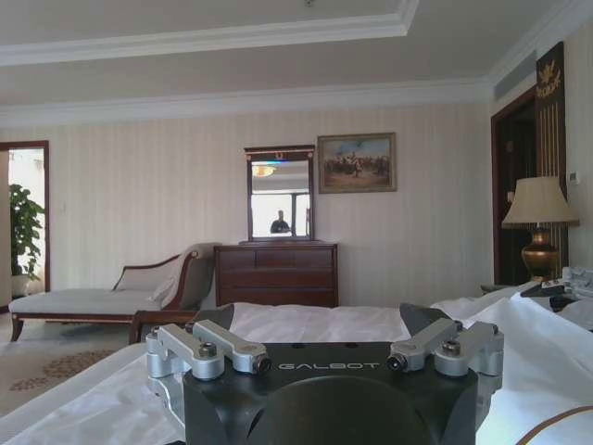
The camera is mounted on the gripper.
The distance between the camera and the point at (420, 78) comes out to 360 centimetres.
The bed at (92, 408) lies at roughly 78 centimetres from the camera.
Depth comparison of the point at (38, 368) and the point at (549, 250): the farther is the point at (38, 368).
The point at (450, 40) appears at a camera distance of 290 centimetres.
